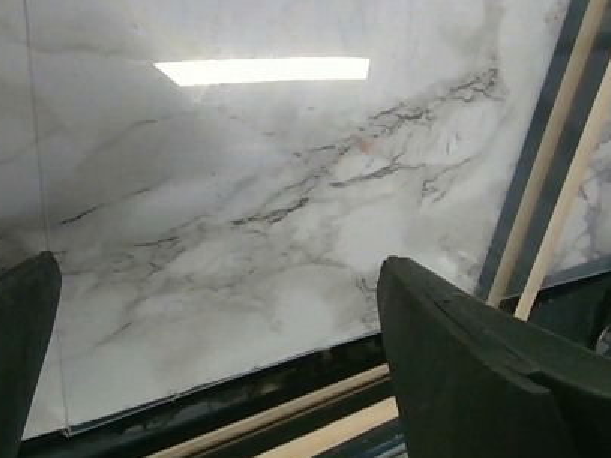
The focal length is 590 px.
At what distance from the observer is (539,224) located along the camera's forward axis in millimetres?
283

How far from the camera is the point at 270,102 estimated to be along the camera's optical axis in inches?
6.92

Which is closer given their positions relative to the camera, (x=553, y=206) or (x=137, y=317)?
(x=137, y=317)

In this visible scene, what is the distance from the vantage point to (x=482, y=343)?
0.093 meters

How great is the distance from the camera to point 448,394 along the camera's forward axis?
10.5cm

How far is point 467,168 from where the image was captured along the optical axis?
25.6cm

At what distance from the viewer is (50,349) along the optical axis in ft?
0.547

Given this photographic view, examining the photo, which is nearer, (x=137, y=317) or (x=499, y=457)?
(x=499, y=457)

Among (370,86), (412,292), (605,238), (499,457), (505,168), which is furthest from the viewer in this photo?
(605,238)

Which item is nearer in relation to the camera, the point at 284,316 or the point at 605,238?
the point at 284,316

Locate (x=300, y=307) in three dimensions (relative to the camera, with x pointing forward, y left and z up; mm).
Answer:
(230, 2, -30)

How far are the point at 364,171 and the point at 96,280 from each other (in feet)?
0.335

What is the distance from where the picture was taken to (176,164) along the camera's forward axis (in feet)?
0.541

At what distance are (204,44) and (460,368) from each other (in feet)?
0.340

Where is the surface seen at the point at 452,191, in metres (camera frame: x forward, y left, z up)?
(0.257, -0.062, 0.016)

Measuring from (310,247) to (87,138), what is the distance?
3.78 inches

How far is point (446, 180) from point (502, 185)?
1.69 inches

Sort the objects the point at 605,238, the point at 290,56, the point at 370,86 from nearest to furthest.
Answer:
the point at 290,56, the point at 370,86, the point at 605,238

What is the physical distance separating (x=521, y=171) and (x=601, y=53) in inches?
2.35

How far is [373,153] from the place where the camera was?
0.703 feet

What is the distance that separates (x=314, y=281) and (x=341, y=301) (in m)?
0.022

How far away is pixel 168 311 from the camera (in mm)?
189

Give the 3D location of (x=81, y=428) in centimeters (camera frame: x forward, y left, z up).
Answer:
(18.9, 7.3, -6.5)
